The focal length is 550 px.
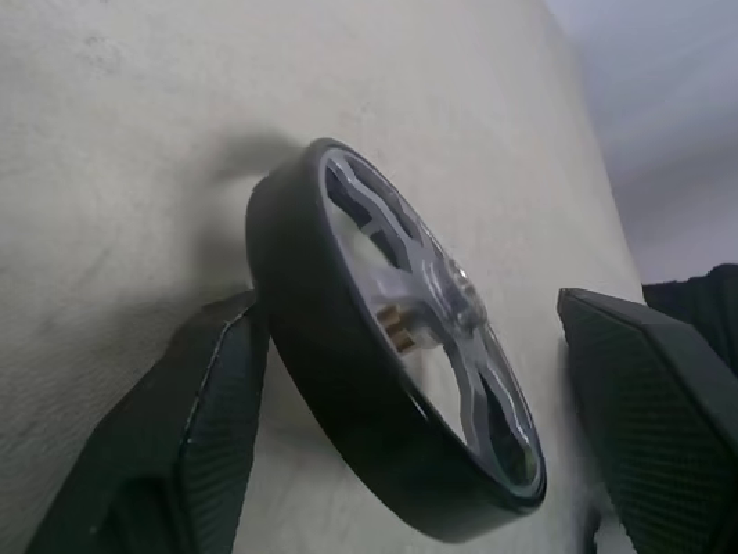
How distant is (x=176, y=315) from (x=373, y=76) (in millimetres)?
132

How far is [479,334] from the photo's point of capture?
0.476 feet

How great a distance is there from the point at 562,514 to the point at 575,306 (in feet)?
0.436

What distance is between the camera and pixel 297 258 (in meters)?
0.088

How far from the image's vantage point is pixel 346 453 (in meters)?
0.085

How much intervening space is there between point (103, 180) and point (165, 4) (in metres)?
0.050

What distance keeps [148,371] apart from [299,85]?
0.330 feet

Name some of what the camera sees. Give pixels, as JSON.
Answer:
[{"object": "spoked rotor", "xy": [396, 341]}]

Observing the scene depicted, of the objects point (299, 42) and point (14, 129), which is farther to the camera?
point (299, 42)

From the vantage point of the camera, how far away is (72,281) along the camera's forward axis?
80mm

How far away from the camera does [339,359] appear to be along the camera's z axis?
82 millimetres

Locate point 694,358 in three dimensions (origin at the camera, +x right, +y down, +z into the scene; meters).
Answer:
(0.042, 0.010, 0.071)

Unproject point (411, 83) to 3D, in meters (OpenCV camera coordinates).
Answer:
(0.017, -0.078, 0.220)

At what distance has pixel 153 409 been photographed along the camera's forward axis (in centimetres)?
6.8

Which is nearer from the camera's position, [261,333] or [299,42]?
[261,333]

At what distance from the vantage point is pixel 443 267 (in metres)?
0.147

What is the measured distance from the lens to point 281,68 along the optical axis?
0.145 m

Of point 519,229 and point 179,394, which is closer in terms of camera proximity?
point 179,394
